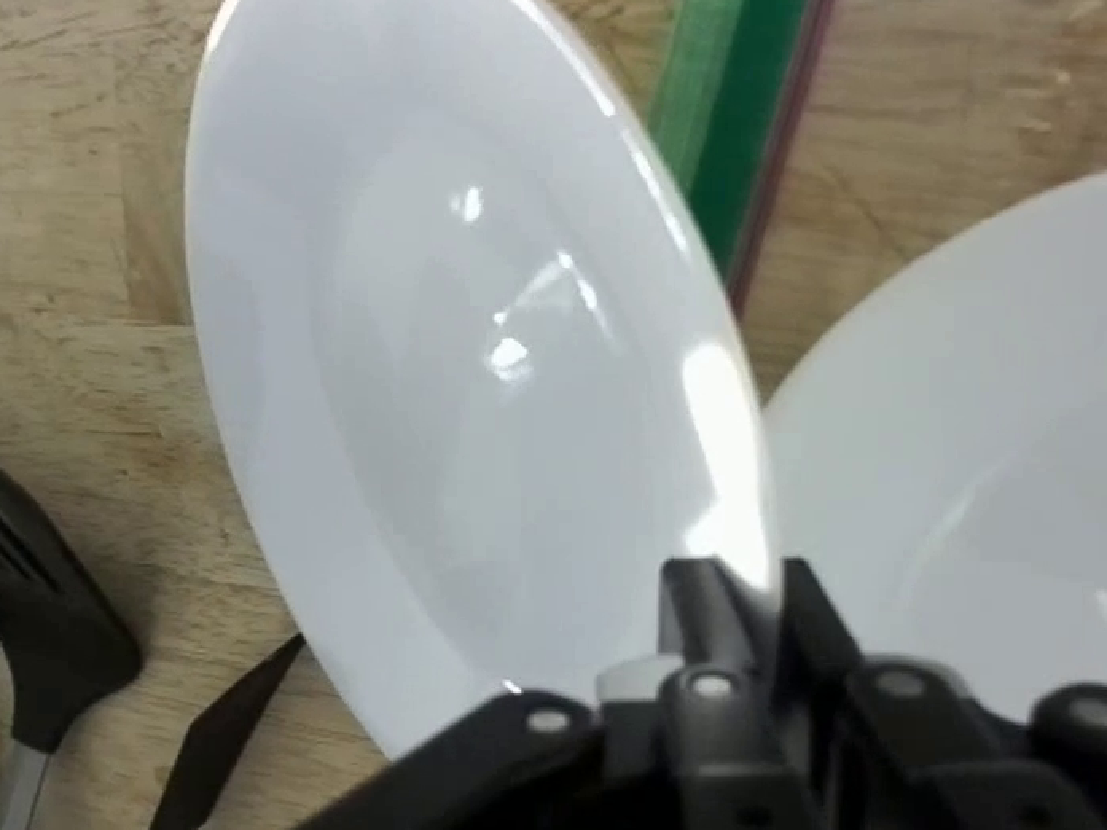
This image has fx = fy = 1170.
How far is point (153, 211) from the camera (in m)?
0.278
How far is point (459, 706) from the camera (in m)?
0.234
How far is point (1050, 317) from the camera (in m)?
0.167
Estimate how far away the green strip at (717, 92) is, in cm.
21.3
